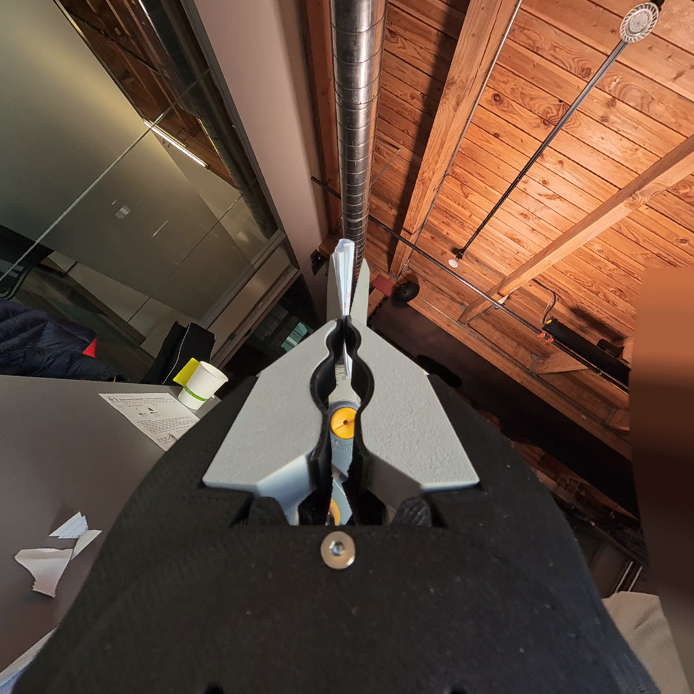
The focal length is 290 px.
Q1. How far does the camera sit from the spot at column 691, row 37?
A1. 1282mm.

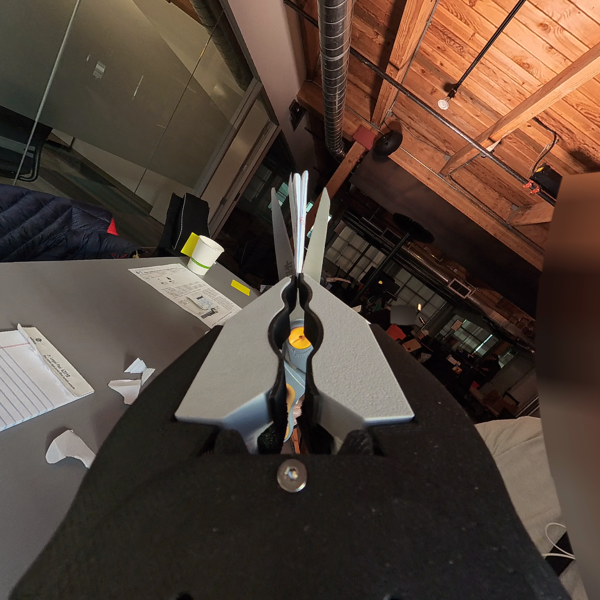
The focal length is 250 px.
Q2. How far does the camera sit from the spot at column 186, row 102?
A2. 2353mm.

